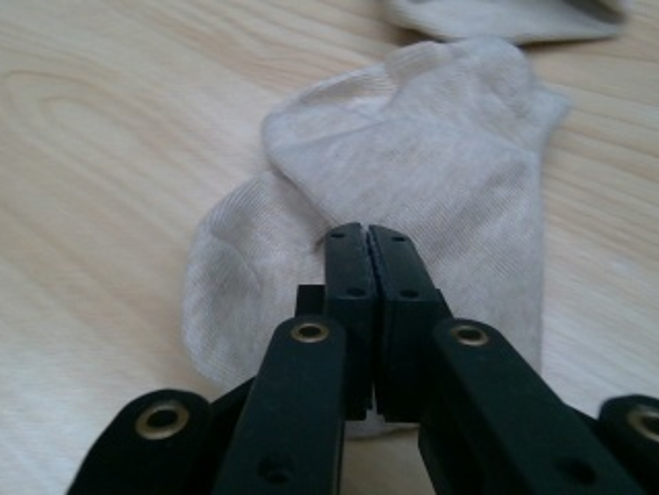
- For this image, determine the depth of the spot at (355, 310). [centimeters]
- About 7.6 centimeters.
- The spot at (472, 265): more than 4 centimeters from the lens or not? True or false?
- True.
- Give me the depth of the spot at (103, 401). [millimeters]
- About 104 millimeters.
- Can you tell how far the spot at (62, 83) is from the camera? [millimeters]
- About 151 millimeters.
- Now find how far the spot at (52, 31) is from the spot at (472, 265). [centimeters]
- About 17.0 centimeters.
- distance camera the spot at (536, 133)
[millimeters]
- About 126 millimeters.
